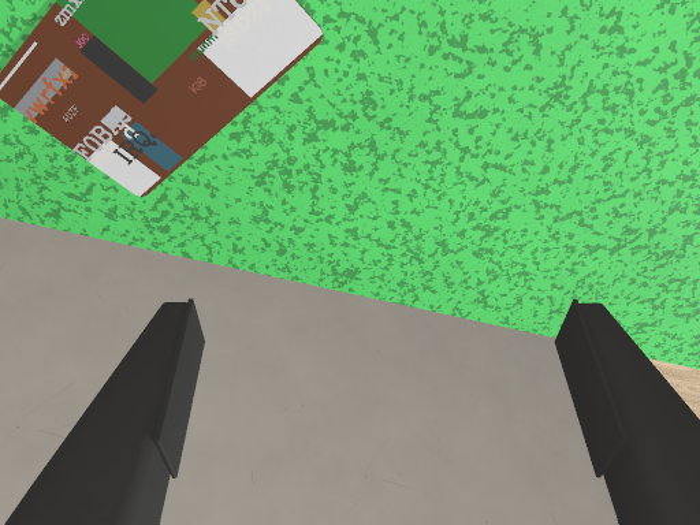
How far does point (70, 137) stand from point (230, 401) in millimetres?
424

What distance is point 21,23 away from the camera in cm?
15.8

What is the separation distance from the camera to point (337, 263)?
0.222 metres

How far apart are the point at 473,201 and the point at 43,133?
0.466 feet

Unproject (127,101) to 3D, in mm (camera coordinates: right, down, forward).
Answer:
(-66, -48, 173)

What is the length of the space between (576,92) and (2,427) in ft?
1.669

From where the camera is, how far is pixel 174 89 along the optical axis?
17.1 centimetres

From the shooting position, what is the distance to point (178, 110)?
0.175 metres

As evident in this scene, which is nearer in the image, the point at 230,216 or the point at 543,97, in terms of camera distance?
the point at 543,97

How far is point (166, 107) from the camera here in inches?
6.88

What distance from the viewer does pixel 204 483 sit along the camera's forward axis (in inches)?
19.81

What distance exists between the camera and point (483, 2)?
0.155 metres

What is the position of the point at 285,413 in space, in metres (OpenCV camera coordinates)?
(-0.065, 0.150, 0.576)

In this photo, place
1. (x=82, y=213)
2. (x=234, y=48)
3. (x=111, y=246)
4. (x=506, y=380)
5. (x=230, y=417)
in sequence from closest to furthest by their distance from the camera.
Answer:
1. (x=234, y=48)
2. (x=82, y=213)
3. (x=230, y=417)
4. (x=111, y=246)
5. (x=506, y=380)

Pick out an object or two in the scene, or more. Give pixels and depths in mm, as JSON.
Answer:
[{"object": "card", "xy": [151, 75], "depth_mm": 168}]

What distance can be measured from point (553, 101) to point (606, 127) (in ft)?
0.069

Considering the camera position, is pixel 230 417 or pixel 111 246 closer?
pixel 230 417

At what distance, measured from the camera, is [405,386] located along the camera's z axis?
2.130 ft
